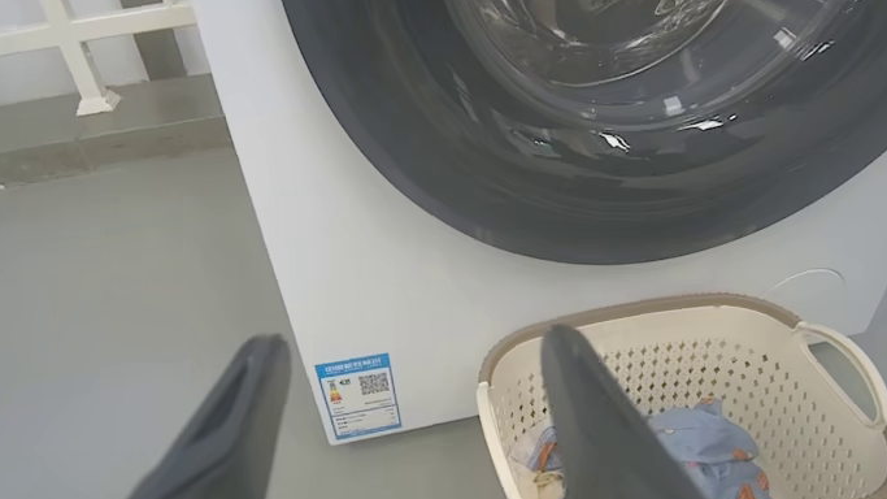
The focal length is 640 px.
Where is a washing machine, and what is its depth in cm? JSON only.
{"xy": [603, 5], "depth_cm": 47.7}
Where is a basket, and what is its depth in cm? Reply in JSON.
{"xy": [700, 347], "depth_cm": 60.0}
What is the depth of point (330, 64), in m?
0.376
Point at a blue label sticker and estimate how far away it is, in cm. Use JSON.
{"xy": [355, 380], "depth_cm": 57.3}
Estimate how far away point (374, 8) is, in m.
0.370
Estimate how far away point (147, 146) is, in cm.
117.2
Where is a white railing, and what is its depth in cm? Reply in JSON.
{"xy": [65, 31], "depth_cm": 109.0}
